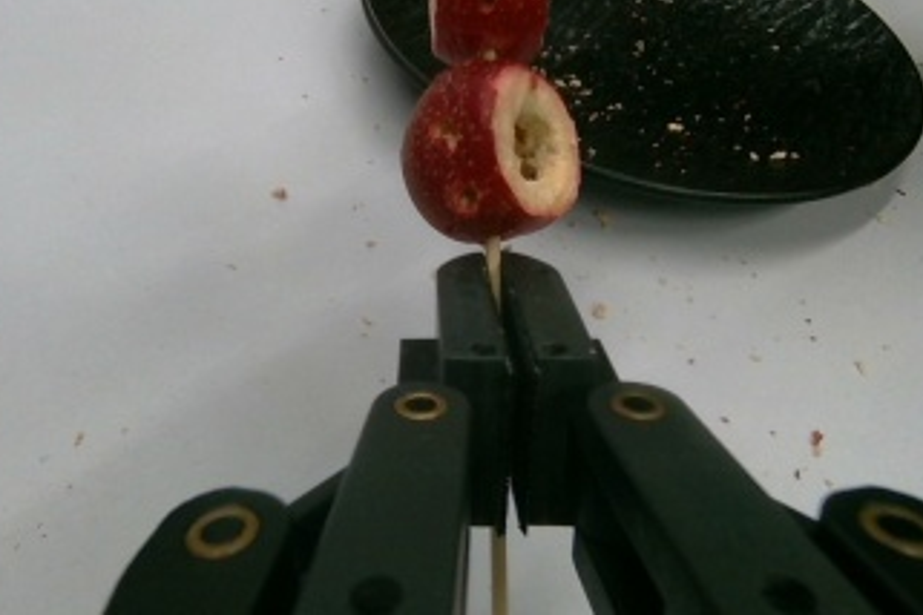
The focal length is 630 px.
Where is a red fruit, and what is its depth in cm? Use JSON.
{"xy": [490, 139], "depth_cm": 7.7}
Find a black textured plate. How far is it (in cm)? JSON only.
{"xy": [734, 76], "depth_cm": 23.7}
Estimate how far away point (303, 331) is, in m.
0.157
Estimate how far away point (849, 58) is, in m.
0.240
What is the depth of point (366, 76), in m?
0.226
